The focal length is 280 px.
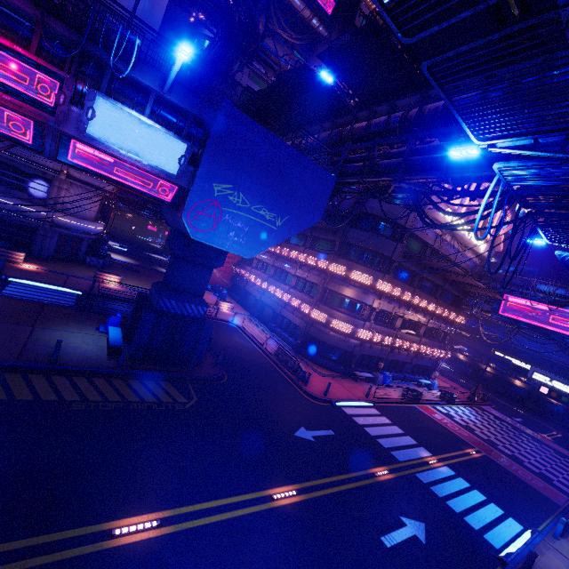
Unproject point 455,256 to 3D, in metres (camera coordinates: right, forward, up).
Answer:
(18.93, 31.47, 3.10)

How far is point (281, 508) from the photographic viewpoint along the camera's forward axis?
9.98 metres

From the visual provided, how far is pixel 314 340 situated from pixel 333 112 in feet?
63.2

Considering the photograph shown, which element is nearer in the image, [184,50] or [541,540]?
[184,50]

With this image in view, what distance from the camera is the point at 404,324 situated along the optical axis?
102 feet

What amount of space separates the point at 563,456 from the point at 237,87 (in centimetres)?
6167

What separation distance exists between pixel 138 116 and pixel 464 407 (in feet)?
129

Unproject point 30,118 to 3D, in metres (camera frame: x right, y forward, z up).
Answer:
(-8.66, 9.71, 5.66)

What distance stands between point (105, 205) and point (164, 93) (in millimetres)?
29573

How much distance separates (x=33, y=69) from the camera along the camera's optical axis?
9.03m

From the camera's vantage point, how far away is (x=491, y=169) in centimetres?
1114

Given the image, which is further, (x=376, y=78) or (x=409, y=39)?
(x=376, y=78)

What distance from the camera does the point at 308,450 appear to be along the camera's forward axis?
13.8m

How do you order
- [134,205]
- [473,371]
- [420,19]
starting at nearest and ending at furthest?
[420,19] → [134,205] → [473,371]

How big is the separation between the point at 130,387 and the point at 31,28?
13892mm

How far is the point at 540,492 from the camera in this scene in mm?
18734

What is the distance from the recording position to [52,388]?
449 inches

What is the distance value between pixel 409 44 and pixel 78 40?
1329 centimetres

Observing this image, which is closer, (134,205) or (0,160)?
(0,160)

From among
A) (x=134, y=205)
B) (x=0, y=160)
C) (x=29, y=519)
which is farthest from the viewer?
(x=134, y=205)

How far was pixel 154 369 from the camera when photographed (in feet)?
49.6

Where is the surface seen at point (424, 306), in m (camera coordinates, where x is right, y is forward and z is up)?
(14.48, 29.42, -2.25)

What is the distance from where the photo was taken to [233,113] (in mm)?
12609
